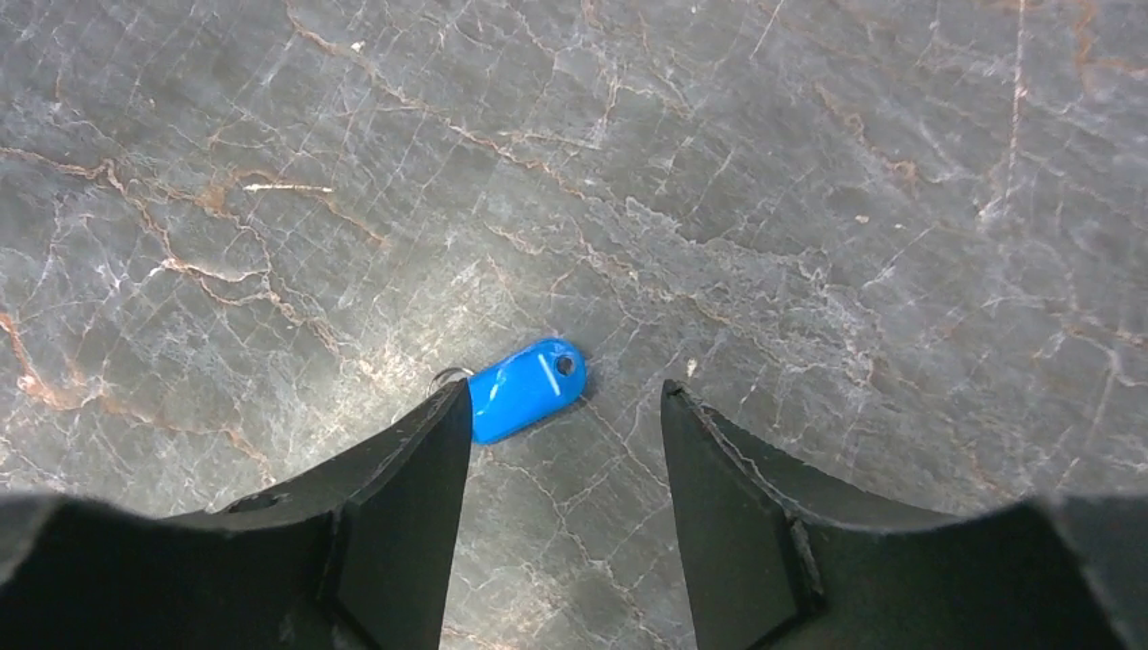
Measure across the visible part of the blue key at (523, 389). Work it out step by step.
Physical span ~ 2.2 cm
Edge pixels: (507, 357), (539, 419)
Span in pixels = sqrt((539 - 507)**2 + (419 - 357)**2) = 70 px
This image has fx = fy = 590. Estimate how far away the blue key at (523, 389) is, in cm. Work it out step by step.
Distance = focal length * physical span / span in pixels = 590 * 2.2 / 70 = 18.5 cm
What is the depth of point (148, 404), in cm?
20.3
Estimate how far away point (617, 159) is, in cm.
20.2
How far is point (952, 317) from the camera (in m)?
0.18
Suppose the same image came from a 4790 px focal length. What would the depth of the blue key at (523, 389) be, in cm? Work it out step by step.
Distance = focal length * physical span / span in pixels = 4790 * 2.2 / 70 = 150.5 cm
